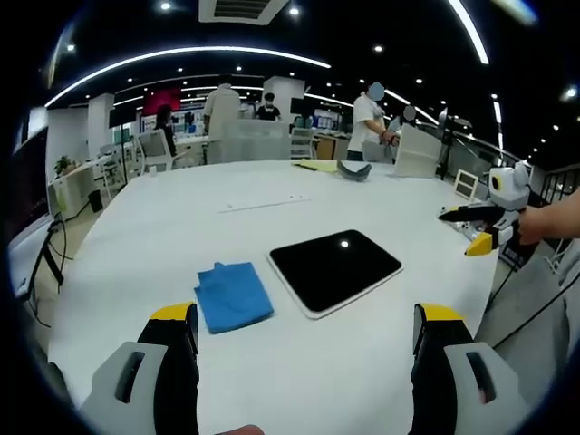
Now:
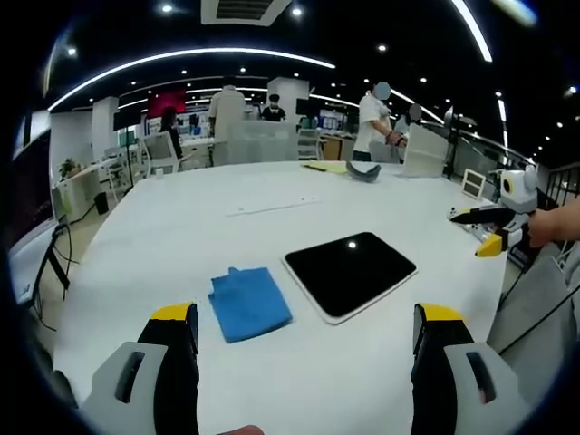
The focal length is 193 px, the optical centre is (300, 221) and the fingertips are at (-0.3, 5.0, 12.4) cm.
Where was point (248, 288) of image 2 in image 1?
[232, 282]
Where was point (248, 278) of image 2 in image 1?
[233, 273]
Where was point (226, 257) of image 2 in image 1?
[215, 254]
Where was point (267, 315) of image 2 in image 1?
[250, 309]
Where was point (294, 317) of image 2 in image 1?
[275, 311]
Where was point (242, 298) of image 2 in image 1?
[226, 292]
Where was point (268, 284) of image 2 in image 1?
[252, 278]
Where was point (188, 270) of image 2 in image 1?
[177, 265]
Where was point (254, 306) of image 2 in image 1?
[237, 300]
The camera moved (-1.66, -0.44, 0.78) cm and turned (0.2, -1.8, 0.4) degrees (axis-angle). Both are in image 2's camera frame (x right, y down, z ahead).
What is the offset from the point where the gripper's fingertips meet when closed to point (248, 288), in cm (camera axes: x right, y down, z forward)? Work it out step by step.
Same point in image 1: (232, 282)
Lens distortion: small
With the camera's turn undone = (232, 282) rotated by (-0.2, 1.8, -0.4) degrees = (239, 283)
Shift in x = 239 - 248 = -9 px, too small to triangulate
Depth by eye ≈ 26.0 cm
Right of the camera ≈ -7.4 cm
Down from the camera ≈ 9.6 cm
Offset = (right, down, depth) - fingertips = (-7.4, 9.6, 26.0) - (-0.3, 5.0, 12.4) = (-7.1, 4.6, 13.6) cm
Would closing now pinch that exact spot? no
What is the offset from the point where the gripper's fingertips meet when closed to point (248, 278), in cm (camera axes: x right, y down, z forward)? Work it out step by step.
Same point in image 1: (233, 273)
Lens distortion: small
With the camera's turn undone = (233, 273) rotated by (-0.2, 1.8, -0.4) degrees = (240, 274)
Shift in x = 240 - 248 = -8 px, too small to triangulate
Depth by eye ≈ 27.4 cm
Right of the camera ≈ -7.7 cm
Down from the camera ≈ 8.6 cm
Offset = (right, down, depth) - fingertips = (-7.7, 8.6, 27.4) - (-0.3, 5.0, 12.4) = (-7.4, 3.6, 15.0) cm
Would closing now pinch that exact spot? no
